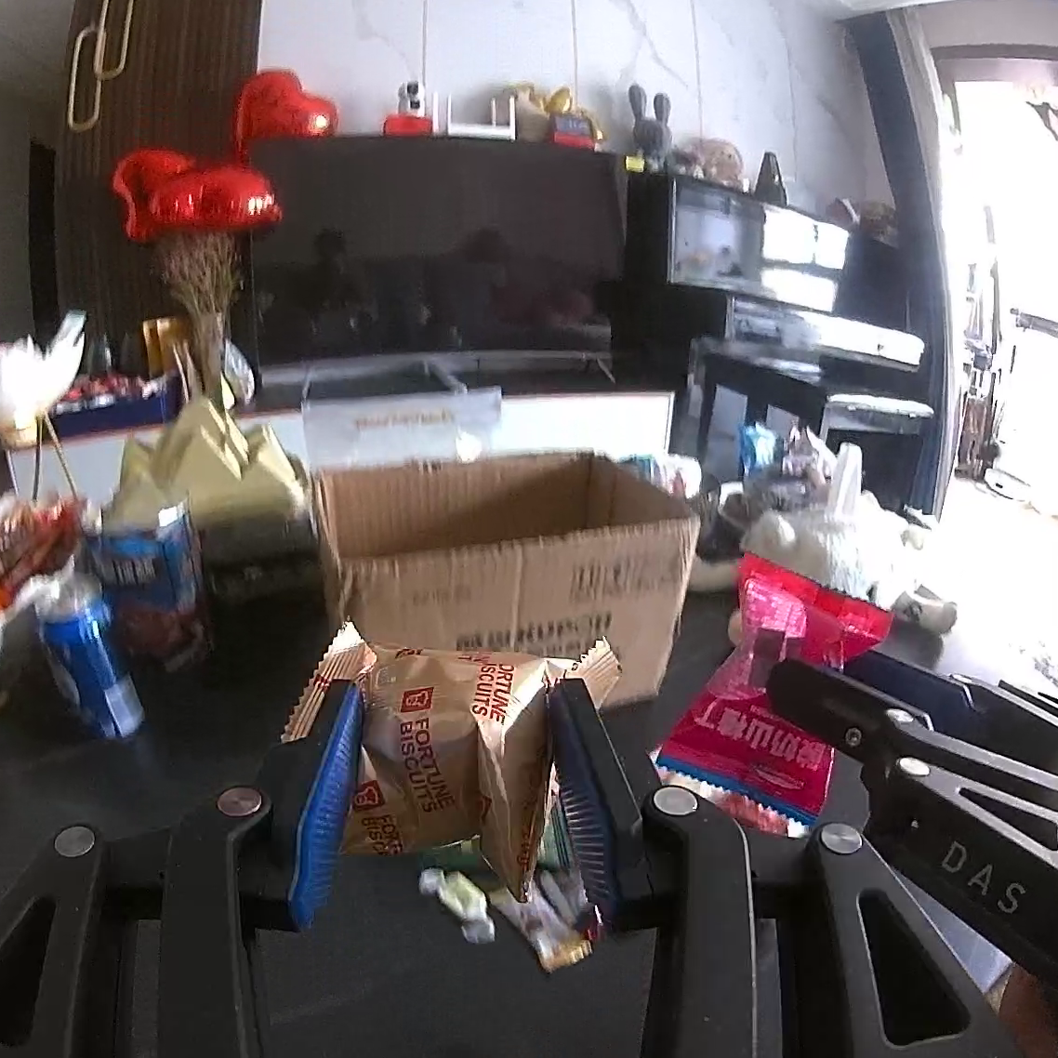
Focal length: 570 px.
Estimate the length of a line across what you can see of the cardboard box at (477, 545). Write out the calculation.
Physical size ≈ 27.4 cm
Edge pixels: (313, 502), (682, 599)
Size in the image = sqrt((682 - 313)^2 + (599 - 502)^2) = 382 px
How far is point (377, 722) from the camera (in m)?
0.111
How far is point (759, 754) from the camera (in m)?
0.148
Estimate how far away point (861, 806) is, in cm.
29.4
